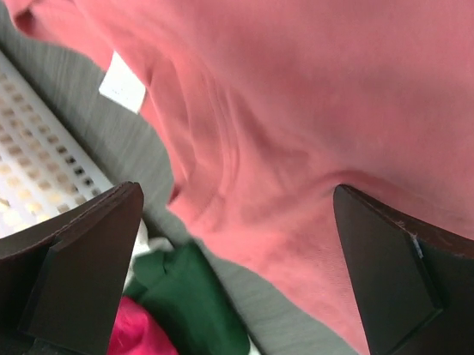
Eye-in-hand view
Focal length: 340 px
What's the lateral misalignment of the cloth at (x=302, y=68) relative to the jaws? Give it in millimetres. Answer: right 26
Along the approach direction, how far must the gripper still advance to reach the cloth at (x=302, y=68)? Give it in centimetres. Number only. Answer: 2.6
